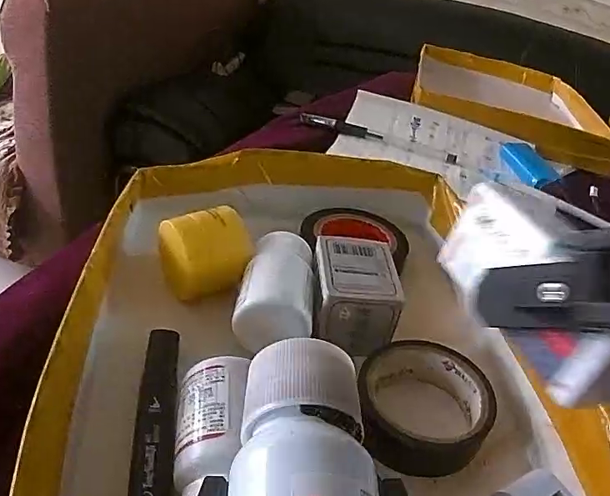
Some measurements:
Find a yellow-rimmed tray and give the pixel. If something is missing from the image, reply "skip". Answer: (x=58, y=383)
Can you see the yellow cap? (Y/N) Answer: Y
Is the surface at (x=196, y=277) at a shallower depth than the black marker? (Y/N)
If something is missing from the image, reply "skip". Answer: N
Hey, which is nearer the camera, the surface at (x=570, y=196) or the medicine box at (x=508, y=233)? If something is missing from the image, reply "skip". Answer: The medicine box at (x=508, y=233)
